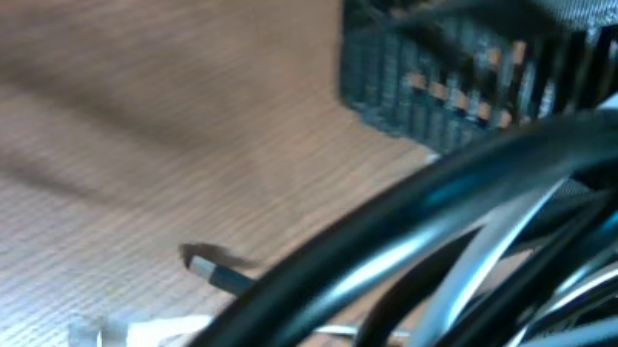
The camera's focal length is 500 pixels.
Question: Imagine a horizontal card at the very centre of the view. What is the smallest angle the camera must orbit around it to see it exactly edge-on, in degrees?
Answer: 52

